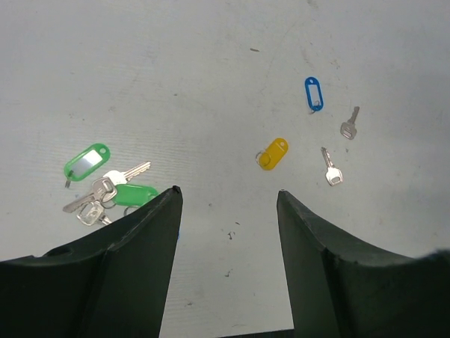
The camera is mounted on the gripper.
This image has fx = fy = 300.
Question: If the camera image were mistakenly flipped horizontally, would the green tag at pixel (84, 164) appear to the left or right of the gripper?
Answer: right

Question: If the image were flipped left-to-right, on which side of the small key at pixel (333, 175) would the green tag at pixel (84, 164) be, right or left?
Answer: right

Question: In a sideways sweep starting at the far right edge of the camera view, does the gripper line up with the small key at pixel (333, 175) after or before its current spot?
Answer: before

